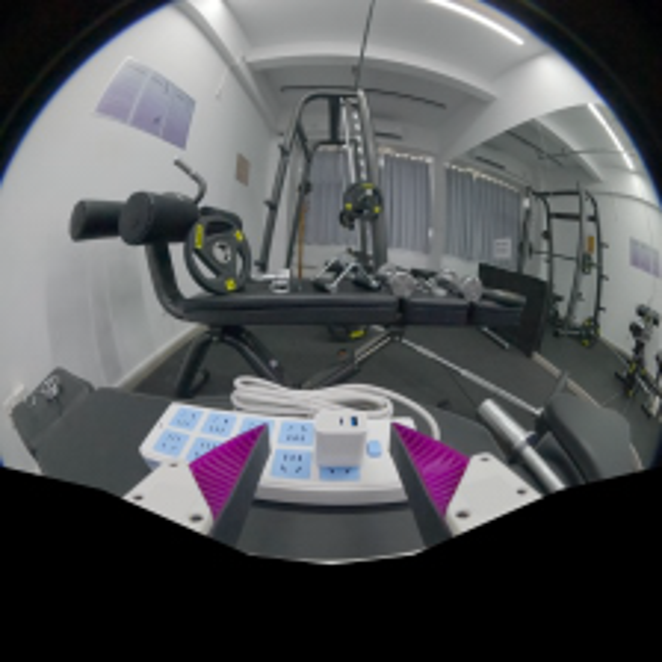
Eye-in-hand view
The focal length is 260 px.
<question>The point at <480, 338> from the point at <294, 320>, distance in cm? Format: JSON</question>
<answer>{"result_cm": 216.7}</answer>
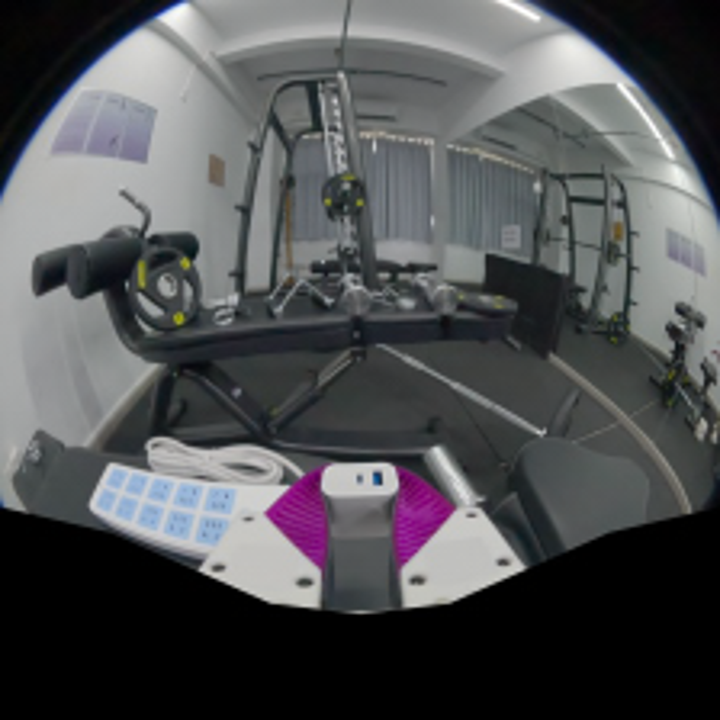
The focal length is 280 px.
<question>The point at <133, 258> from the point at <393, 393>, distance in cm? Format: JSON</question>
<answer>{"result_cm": 132.7}</answer>
